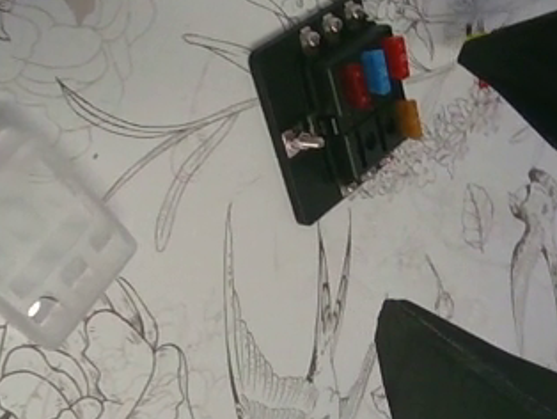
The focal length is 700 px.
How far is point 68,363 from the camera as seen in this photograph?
0.823ft

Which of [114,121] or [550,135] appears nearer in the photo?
[114,121]

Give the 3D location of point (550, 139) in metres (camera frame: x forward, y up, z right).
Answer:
(0.333, 0.031, 0.122)

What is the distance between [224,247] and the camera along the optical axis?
29.7 centimetres

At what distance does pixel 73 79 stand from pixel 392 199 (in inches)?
7.76

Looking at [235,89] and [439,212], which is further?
[439,212]

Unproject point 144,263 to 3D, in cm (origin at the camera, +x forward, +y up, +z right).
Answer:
(26.9, -2.1, -5.3)

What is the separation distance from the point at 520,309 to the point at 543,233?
5.5 cm

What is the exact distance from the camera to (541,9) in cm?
45.2

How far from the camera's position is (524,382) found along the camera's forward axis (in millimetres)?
99

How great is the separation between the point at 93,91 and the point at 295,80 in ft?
0.32

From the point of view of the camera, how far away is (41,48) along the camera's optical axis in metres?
0.22

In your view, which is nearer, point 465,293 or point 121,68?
point 121,68

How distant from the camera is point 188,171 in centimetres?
27.7

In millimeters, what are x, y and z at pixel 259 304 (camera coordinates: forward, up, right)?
(319, -43, -9)

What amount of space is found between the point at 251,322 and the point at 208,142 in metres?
0.09

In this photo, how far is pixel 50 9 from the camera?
22.4 cm

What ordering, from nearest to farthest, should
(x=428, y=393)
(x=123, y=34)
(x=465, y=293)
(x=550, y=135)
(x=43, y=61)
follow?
(x=428, y=393) → (x=43, y=61) → (x=123, y=34) → (x=550, y=135) → (x=465, y=293)

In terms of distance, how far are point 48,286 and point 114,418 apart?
3.00 inches

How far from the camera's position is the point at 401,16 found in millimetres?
356

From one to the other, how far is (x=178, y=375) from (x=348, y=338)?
112mm

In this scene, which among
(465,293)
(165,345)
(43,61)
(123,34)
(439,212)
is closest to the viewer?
(43,61)

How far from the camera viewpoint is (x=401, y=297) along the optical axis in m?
0.40
